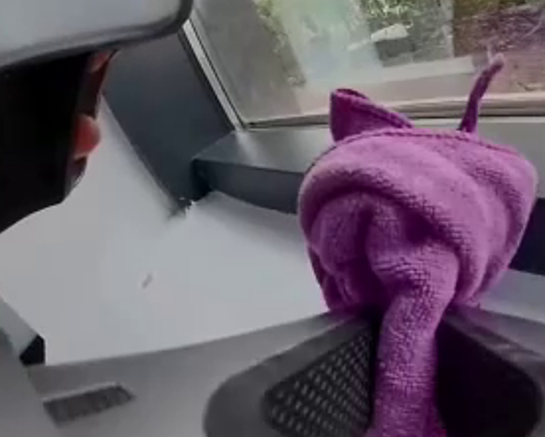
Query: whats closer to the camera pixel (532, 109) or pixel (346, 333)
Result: Pixel (346, 333)
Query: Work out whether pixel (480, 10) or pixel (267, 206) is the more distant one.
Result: Pixel (267, 206)
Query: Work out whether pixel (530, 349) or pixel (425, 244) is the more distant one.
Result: Pixel (425, 244)
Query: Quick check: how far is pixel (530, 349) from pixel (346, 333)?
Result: 52 mm
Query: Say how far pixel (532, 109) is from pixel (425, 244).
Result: 134 mm
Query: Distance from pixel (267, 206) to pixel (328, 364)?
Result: 246 mm
